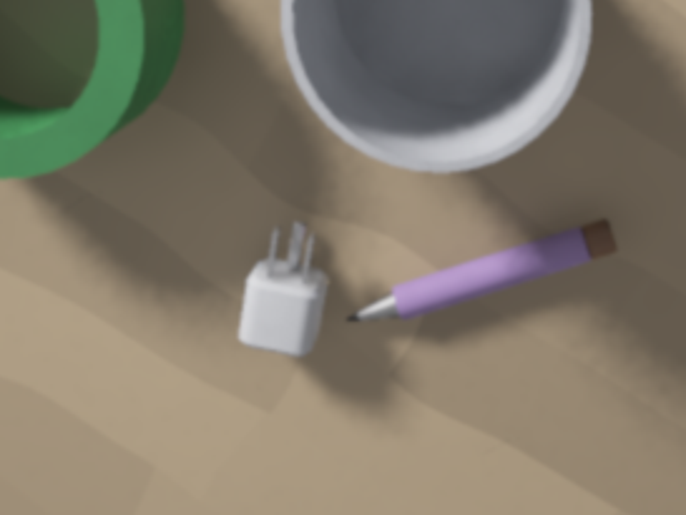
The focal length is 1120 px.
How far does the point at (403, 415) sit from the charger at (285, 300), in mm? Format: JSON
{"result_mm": 76}
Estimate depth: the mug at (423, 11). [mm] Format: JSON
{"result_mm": 388}
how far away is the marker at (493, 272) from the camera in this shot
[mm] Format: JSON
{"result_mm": 407}
